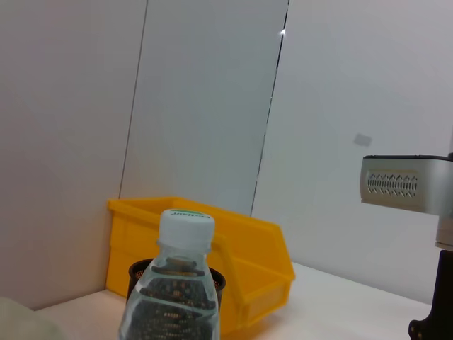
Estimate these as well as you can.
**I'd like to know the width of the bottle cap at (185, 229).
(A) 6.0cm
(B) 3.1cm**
B

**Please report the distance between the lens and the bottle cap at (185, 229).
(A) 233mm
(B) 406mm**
A

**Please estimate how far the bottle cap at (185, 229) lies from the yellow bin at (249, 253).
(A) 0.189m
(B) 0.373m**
B

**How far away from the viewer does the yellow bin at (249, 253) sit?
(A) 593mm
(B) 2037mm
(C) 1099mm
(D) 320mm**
A

